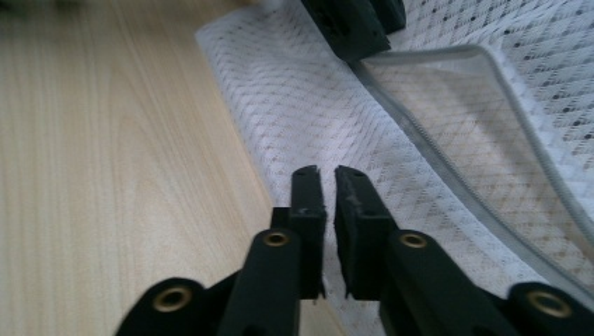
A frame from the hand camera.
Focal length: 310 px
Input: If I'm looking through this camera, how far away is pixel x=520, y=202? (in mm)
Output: It's roughly 124mm from the lens.
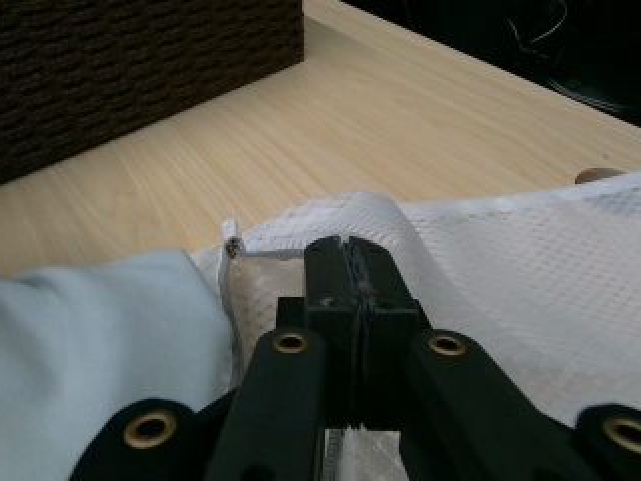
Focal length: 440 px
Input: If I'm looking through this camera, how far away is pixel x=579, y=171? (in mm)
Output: It's roughly 319mm from the lens.
